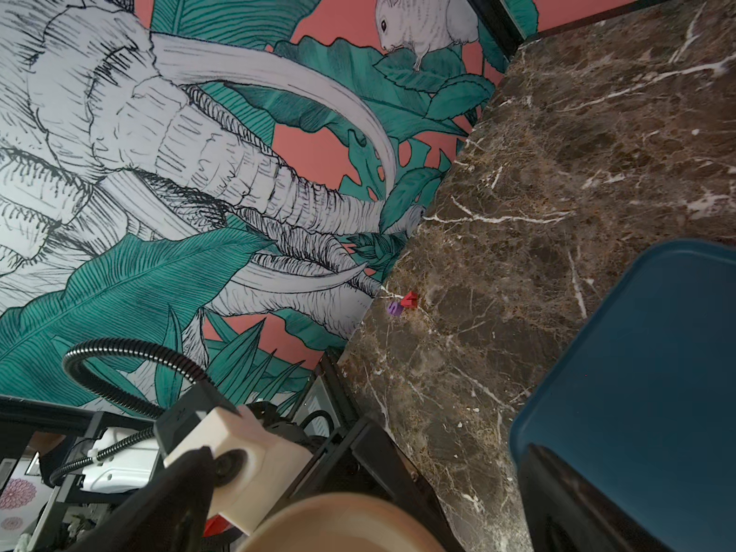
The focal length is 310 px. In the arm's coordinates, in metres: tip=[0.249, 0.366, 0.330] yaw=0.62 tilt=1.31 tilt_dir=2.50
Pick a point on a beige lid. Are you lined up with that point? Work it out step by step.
Beige lid: at (335, 524)
Going straight down, the gripper lands at: (650, 535)
Gap right in the picture ~ -0.009 m
Gap up in the picture ~ -0.013 m, ignoring height (the point only appears above the landing spot because of the viewpoint)
Picture right, in the arm's axes = (cos(yaw), sin(yaw)) = (cos(0.62), sin(0.62)) = (0.814, 0.581)
Picture up, in the arm's axes = (-sin(yaw), cos(yaw)) = (-0.581, 0.814)
Move = gap right * picture right + gap up * picture up = -0.009 * (0.814, 0.581) + (-0.013) * (-0.581, 0.814) = (0.000, -0.016) m
Target = tip + move = (0.249, 0.366) + (0.000, -0.016) = (0.249, 0.350) m
Length of the move = sqrt(0.000**2 + (-0.016)**2) = 0.016 m
Lined up (within 0.02 m)? 0.016 < 0.02, so yes
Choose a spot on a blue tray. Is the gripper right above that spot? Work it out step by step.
Blue tray: at (670, 406)
Going straight down, the gripper lands at: (650, 535)
Gap right in the picture ~ 0.056 m
Gap up in the picture ~ 0.080 m
Picture right, in the arm's axes = (cos(yaw), sin(yaw)) = (cos(0.62), sin(0.62)) = (0.814, 0.581)
Picture up, in the arm's axes = (-sin(yaw), cos(yaw)) = (-0.581, 0.814)
Move = gap right * picture right + gap up * picture up = 0.056 * (0.814, 0.581) + 0.080 * (-0.581, 0.814) = (-0.001, 0.098) m
Target = tip + move = (0.249, 0.366) + (-0.001, 0.098) = (0.248, 0.464) m
Length of the move = sqrt((-0.001)**2 + 0.098**2) = 0.098 m
Lined up (within 0.02 m)? 0.098 >= 0.02, so no
